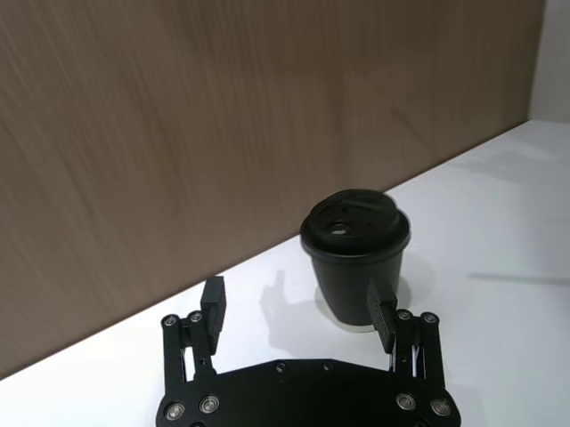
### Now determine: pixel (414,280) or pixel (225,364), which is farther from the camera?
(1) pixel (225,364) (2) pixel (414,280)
(2) pixel (414,280)

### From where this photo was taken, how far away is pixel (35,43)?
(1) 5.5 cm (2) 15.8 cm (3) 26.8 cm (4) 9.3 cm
(3) 26.8 cm

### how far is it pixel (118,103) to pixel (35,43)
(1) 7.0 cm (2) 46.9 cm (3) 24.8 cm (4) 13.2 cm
(1) 7.0 cm

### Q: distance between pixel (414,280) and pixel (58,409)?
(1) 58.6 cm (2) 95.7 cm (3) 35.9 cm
(3) 35.9 cm

